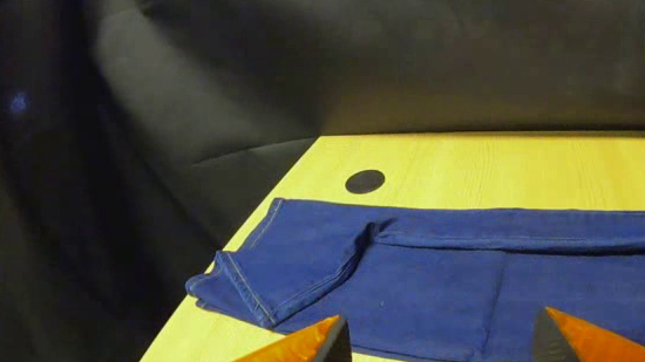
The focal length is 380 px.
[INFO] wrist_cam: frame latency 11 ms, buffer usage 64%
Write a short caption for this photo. Blue jeans on a wooden table
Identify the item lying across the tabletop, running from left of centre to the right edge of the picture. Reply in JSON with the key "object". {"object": "blue denim jeans"}
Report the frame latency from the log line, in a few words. 11 ms
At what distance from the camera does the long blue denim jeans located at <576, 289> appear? 0.254 meters.
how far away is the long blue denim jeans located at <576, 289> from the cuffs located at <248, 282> 0.327 meters.
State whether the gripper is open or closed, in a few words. The gripper is open.
